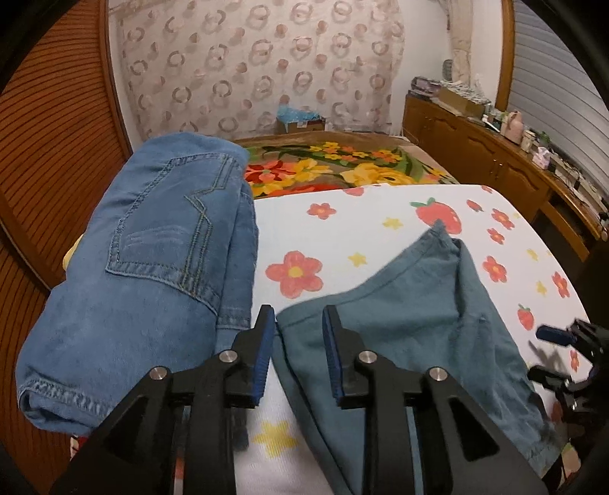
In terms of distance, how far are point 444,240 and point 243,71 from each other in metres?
1.824

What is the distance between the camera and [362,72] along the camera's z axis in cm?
141.5

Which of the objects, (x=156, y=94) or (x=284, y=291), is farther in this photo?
(x=156, y=94)

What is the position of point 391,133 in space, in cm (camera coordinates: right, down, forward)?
(85.6, -113.5, 185.7)

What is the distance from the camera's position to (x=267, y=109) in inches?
62.29

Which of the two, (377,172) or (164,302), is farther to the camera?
(377,172)

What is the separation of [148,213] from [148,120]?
1951mm

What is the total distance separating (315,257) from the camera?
0.243m

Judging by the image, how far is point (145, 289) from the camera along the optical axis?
4.36 inches

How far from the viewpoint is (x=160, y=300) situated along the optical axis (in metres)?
0.110

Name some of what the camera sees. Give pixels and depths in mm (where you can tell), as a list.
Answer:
- flowered blanket (343,168): 944 mm
- wooden dresser (514,168)

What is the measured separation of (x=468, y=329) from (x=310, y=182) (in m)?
0.802

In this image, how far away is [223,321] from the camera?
152mm

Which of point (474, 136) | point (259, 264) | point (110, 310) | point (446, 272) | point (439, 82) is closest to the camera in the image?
point (110, 310)

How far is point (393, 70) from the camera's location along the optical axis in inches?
54.98

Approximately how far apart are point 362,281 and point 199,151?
0.205 meters

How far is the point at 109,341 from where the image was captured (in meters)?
0.090

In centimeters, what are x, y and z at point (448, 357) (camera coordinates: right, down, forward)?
(10.9, 7.4, 13.5)
